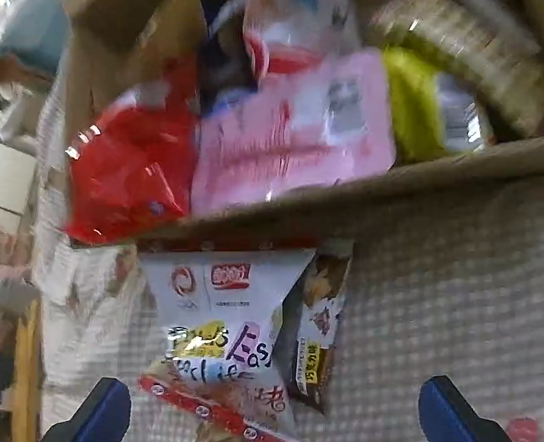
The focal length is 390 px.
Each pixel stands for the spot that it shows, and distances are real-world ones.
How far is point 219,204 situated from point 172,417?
6.00 inches

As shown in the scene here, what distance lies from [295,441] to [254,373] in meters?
0.05

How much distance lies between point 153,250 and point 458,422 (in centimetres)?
17.7

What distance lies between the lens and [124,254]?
0.34 m

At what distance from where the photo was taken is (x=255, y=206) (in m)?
0.15

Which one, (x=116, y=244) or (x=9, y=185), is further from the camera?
(x=9, y=185)

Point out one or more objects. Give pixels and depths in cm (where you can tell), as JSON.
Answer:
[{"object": "dark chocolate packet", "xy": [316, 334], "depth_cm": 18.1}, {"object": "box", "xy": [418, 181]}]

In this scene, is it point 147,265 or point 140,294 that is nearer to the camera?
point 147,265

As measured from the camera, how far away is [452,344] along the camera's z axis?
0.493 feet

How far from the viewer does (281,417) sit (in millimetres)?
181

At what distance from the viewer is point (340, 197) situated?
0.501 feet

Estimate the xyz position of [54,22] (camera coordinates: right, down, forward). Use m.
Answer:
(-0.334, -0.323, 0.492)

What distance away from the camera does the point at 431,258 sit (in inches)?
6.72

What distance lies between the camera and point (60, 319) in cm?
39.7

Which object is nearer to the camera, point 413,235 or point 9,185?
point 413,235

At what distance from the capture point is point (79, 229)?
0.688 feet

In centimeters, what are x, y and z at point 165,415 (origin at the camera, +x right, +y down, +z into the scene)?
(-7.3, 13.0, 23.6)

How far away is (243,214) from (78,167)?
102 millimetres
